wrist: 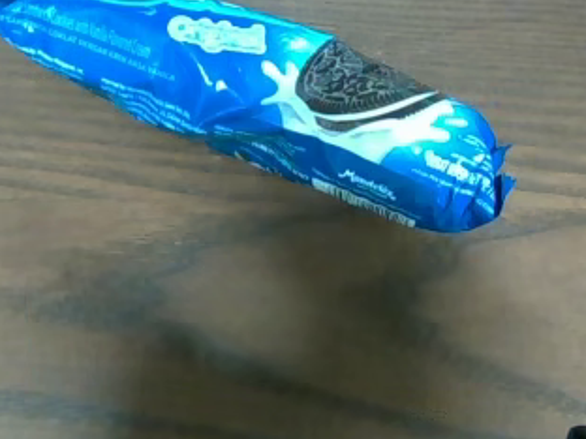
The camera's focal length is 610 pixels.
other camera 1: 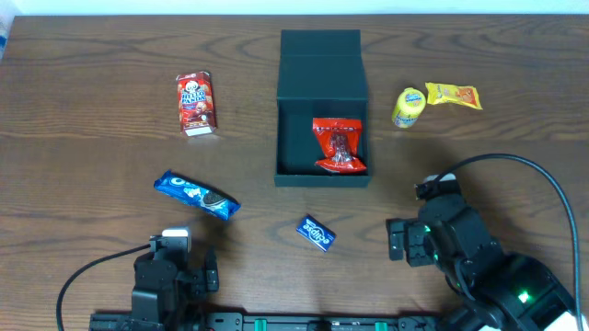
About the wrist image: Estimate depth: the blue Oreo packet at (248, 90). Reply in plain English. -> Around 19.4 cm.
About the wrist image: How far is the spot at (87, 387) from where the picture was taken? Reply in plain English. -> About 19.1 cm.
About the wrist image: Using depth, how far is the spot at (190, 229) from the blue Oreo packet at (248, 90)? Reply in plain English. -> Roughly 5.3 cm in a straight line.
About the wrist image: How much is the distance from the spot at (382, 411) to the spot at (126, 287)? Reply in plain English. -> roughly 9.3 cm
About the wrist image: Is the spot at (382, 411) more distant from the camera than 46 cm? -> No
